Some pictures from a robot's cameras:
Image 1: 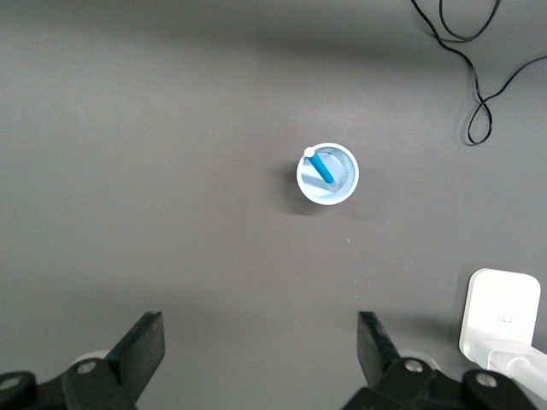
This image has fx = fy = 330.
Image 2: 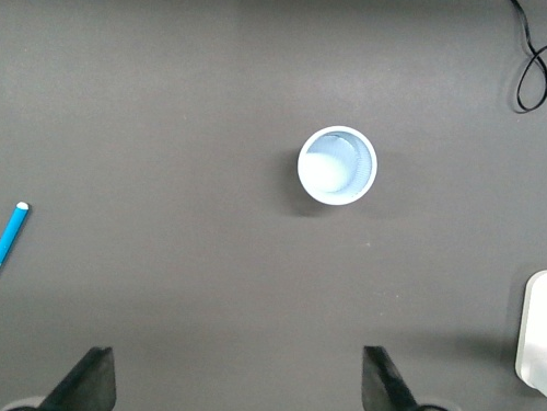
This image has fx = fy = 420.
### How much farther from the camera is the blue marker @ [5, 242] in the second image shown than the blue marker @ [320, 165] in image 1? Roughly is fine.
9 cm

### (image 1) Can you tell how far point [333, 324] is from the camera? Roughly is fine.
about 59 cm

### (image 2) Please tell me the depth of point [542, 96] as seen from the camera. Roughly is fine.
about 58 cm

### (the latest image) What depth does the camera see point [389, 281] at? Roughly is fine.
about 60 cm

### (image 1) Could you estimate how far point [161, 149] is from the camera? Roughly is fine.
about 58 cm

